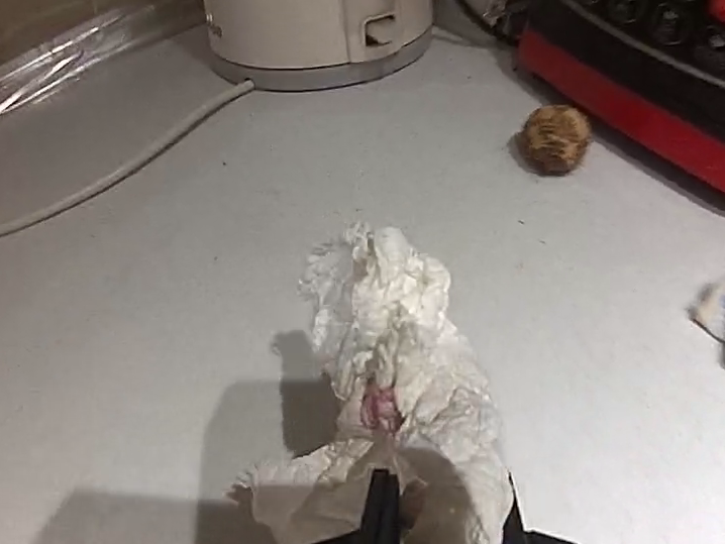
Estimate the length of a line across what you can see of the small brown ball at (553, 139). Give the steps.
Actual size ≈ 3.3 cm
Opposite edges: (525, 120), (583, 160)
Apparent size = √((583 - 525)² + (160 - 120)²) = 70 px
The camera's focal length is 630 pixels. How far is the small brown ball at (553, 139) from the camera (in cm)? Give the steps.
Distance from the camera = focal length × actual size / apparent size = 630 × 3.3 / 70 = 29.7 cm
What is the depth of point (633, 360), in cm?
22.7
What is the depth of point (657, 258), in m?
0.261
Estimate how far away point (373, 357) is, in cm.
15.0
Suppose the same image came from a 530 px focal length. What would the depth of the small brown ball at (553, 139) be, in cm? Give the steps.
Distance from the camera = focal length × actual size / apparent size = 530 × 3.3 / 70 = 25.0 cm
